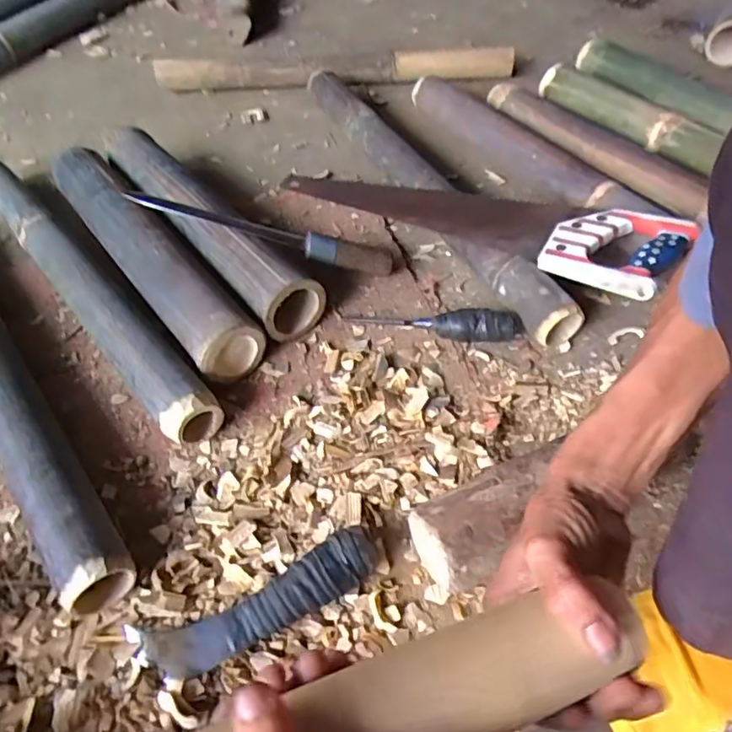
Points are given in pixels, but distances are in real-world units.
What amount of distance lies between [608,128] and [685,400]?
0.599m

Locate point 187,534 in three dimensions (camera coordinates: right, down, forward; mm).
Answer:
(-162, 153, 523)

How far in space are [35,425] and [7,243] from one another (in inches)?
16.43

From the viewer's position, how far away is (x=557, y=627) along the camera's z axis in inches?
10.16

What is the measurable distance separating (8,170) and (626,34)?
1.045 m

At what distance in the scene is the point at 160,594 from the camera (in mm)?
478

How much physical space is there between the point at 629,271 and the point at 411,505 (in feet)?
1.062

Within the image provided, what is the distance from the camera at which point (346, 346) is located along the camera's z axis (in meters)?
0.653

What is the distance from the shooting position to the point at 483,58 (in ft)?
3.102

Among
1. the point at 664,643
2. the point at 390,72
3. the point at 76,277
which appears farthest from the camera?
the point at 390,72

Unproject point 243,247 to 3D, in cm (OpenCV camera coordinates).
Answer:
(-13.6, -13.1, 63.9)

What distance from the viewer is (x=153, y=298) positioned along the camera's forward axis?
0.652 metres

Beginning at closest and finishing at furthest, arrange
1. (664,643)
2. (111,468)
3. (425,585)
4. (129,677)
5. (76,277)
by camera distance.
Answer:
(664,643) → (129,677) → (425,585) → (111,468) → (76,277)

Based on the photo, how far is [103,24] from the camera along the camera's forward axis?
1.285 m

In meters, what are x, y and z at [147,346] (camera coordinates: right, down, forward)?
(-0.225, -0.020, 0.592)

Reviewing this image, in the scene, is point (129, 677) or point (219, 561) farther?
point (219, 561)

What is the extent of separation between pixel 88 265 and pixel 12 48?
834 millimetres

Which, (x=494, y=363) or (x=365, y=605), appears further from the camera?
(x=494, y=363)

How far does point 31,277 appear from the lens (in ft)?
2.525

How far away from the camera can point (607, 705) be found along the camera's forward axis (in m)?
0.265

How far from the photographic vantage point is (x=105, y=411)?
2.022ft

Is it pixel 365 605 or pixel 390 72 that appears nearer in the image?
pixel 365 605

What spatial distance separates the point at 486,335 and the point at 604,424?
310mm
